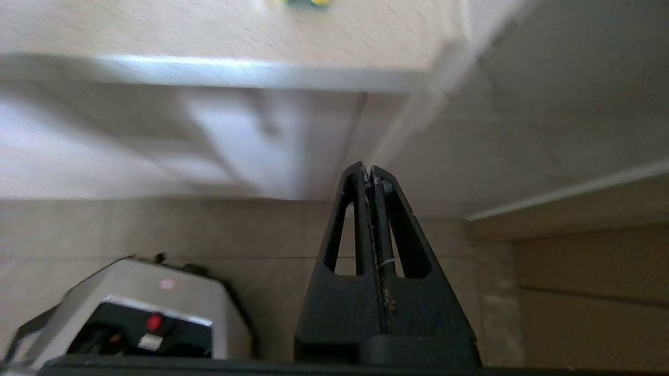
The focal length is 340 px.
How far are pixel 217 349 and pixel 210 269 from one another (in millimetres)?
319

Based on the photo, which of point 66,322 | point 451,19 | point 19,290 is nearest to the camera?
point 451,19

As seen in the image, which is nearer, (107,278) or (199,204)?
(107,278)

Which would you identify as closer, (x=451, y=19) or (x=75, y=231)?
(x=451, y=19)

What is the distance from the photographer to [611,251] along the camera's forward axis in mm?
780

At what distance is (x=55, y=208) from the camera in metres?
1.042

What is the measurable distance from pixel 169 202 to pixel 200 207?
100mm

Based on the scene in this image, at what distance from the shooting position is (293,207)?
1.111 meters

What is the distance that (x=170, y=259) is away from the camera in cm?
102.9

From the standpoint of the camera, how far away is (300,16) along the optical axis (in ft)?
0.915

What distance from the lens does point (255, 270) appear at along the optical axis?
3.412 feet

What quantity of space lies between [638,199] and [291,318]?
2.921 feet

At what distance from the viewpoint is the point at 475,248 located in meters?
1.178

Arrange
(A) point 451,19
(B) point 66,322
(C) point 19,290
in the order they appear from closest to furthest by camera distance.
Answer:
(A) point 451,19
(B) point 66,322
(C) point 19,290

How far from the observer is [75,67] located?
0.903 feet

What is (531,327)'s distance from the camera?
1075 millimetres

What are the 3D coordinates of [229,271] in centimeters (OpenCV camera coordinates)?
(-32.8, 25.8, 103.0)

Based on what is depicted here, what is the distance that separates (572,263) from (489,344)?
390 mm

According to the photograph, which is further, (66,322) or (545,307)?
(545,307)

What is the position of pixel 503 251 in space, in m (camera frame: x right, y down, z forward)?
(0.589, 0.226, 1.181)

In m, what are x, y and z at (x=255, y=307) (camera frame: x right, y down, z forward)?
(-0.245, 0.360, 1.010)

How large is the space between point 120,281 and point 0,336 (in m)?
0.497

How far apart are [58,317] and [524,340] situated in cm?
132.6
